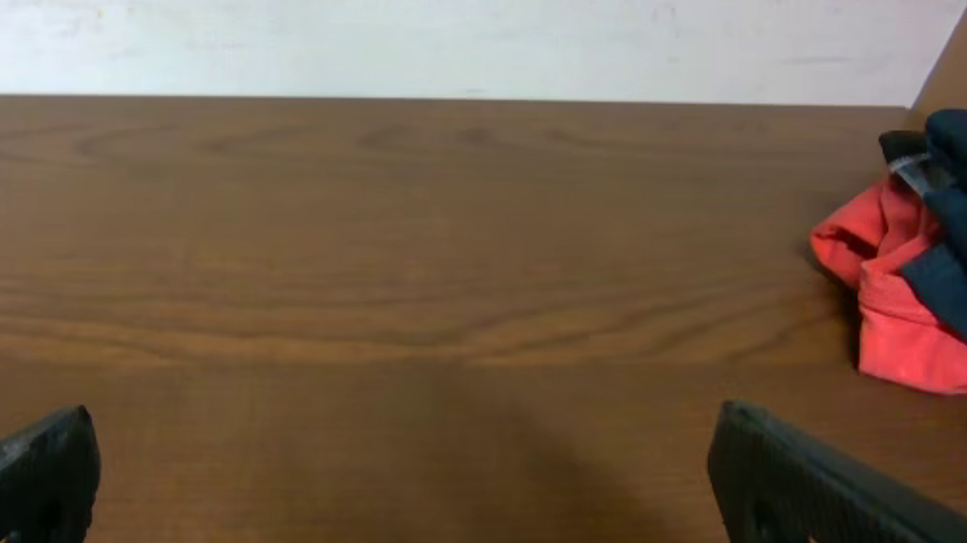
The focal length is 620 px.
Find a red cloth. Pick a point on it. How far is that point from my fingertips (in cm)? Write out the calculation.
Where the fingertips would meet: at (397, 456), depth ≈ 9.5 cm
Red cloth: at (879, 231), depth ≈ 36.2 cm
Ahead = object depth - fingertip depth = 36.2 - 9.5 = 26.7 cm
Right of the fingertips ≈ 28.2 cm
Down from the fingertips ≈ -3.3 cm
Straight-line distance = sqrt(ahead^2 + right^2 + down^2) = sqrt(26.7^2 + 28.2^2 + (-3.3)^2) = 39.0 cm
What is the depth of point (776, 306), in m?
0.37
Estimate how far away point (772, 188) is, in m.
0.49
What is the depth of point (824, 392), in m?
0.32
